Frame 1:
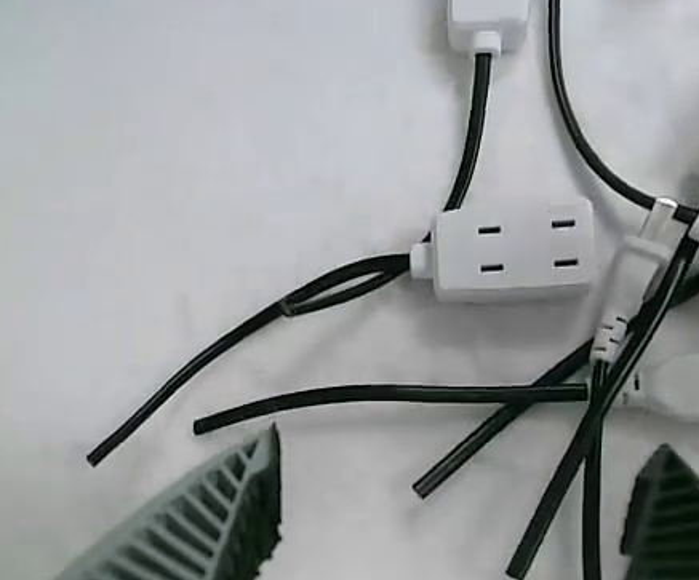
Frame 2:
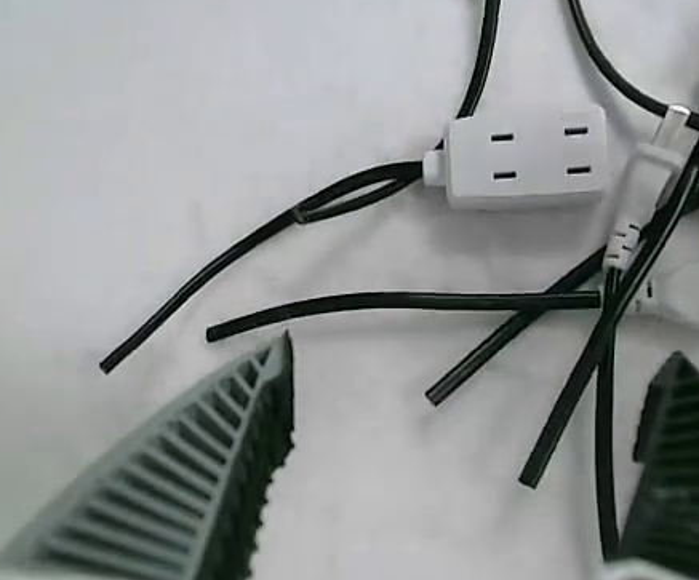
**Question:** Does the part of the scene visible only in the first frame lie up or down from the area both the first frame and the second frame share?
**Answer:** up

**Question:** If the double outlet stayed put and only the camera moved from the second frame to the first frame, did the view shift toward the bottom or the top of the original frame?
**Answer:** the top

